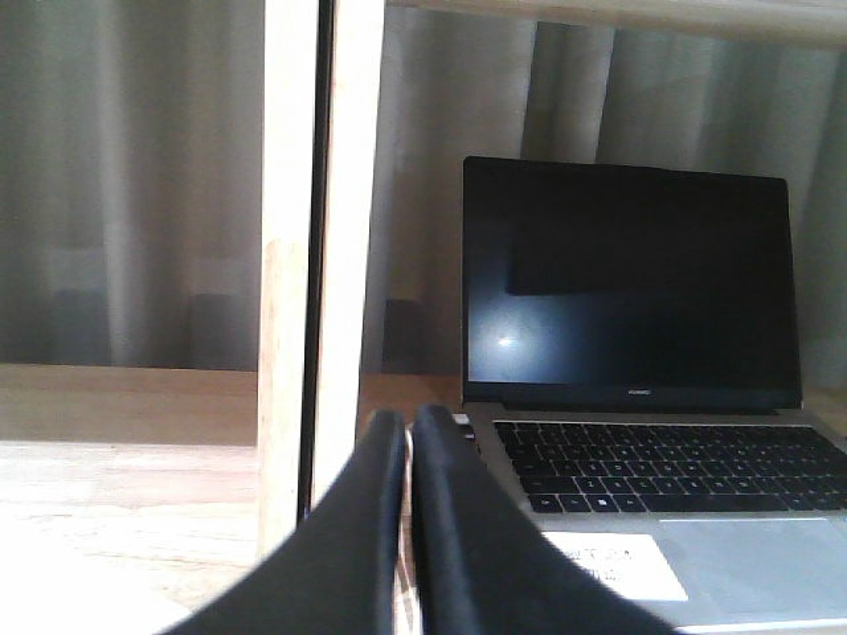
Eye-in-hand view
Query: Do we move right or left to line up with the paper at (x=627, y=561)?
[A] right
[B] left
Result: A
Query: Based on the wrist camera, what up or down move of the end effector aligns it with the paper at (x=627, y=561)?
[A] 214 millimeters down
[B] 214 millimeters up
Result: A
